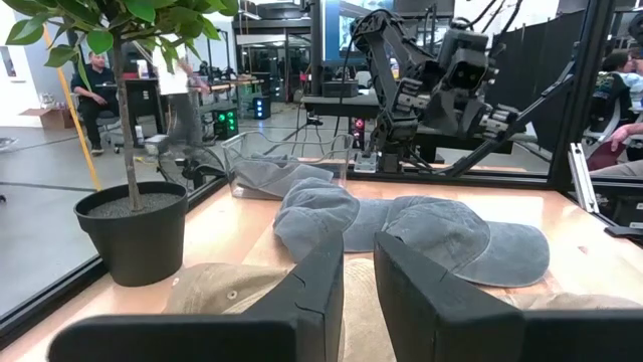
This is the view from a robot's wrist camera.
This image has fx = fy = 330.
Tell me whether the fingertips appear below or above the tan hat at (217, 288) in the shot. above
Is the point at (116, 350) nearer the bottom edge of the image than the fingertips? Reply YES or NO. YES
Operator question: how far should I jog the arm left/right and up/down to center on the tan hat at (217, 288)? left 4 inches, down 5 inches
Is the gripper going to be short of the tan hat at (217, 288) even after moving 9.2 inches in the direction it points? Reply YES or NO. NO
